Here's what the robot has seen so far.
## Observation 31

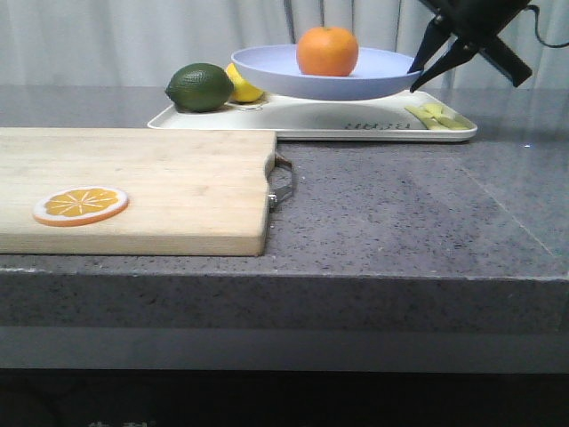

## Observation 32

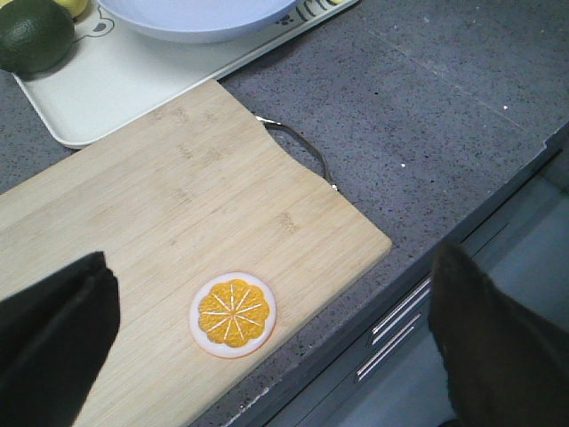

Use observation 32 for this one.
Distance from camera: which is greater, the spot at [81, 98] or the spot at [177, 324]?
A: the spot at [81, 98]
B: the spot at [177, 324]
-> A
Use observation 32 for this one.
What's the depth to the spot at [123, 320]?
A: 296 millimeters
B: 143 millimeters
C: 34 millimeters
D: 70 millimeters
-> A
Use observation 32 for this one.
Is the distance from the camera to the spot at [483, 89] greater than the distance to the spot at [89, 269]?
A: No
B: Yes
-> B
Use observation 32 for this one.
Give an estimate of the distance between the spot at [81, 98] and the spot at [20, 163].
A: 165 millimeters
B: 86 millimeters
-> B
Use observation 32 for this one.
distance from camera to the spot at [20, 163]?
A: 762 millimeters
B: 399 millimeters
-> B
